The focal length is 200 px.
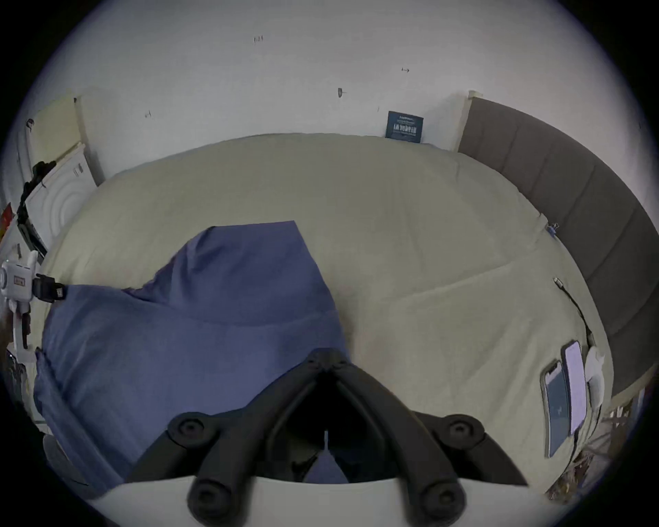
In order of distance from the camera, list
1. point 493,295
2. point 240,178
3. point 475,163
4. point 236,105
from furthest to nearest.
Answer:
point 236,105, point 475,163, point 240,178, point 493,295

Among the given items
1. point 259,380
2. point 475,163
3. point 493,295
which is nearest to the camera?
point 259,380

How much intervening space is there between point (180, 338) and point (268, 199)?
24.3 centimetres

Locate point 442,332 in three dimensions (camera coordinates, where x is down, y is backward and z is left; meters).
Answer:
(0.070, -0.170, -0.115)

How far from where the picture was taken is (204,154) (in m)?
0.547

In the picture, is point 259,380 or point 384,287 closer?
point 259,380

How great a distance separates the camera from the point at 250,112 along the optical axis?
63.3 cm

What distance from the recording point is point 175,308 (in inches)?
6.46

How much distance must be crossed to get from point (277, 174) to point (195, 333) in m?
0.337

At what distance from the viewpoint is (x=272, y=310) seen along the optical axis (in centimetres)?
17.3

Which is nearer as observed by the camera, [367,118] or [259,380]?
[259,380]

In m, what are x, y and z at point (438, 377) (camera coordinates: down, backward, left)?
(0.105, -0.142, -0.100)

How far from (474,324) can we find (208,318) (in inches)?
11.06

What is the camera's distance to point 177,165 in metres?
0.495

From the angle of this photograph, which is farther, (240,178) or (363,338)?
(240,178)

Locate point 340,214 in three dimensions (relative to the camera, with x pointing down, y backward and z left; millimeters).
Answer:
(-71, -278, -16)

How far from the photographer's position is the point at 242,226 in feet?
0.776

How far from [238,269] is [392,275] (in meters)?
0.170

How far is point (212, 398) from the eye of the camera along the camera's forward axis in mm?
119

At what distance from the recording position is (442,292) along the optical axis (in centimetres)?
19.9

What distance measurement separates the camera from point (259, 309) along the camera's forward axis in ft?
0.568

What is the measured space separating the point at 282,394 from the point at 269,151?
605 mm

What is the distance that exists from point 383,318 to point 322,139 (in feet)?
2.233
